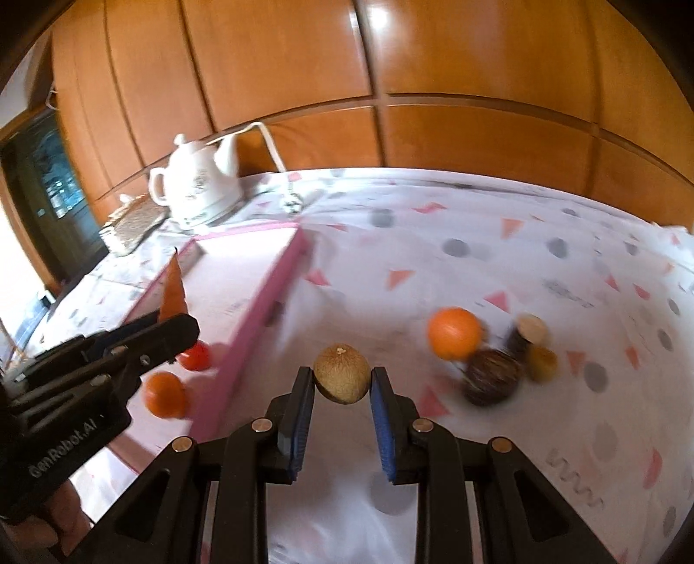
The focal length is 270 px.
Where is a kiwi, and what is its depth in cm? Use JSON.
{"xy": [342, 378], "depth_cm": 10.9}
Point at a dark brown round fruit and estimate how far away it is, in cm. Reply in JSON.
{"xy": [492, 376], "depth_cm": 14.9}
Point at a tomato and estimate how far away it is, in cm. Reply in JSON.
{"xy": [196, 355], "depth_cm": 19.7}
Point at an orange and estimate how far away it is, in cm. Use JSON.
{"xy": [453, 333], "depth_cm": 17.1}
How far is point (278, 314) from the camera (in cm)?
24.3
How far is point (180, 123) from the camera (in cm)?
47.4
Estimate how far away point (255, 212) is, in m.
0.438
